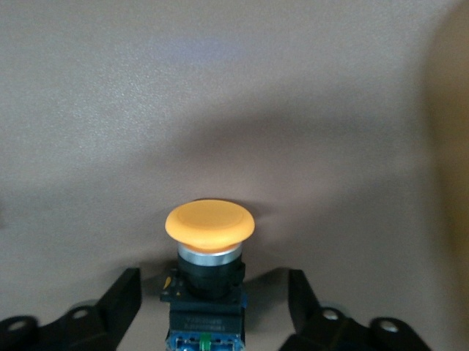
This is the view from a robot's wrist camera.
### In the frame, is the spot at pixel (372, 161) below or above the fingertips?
Above.

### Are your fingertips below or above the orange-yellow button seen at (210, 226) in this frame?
Below.

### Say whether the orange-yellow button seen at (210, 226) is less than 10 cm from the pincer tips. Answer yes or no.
Yes.

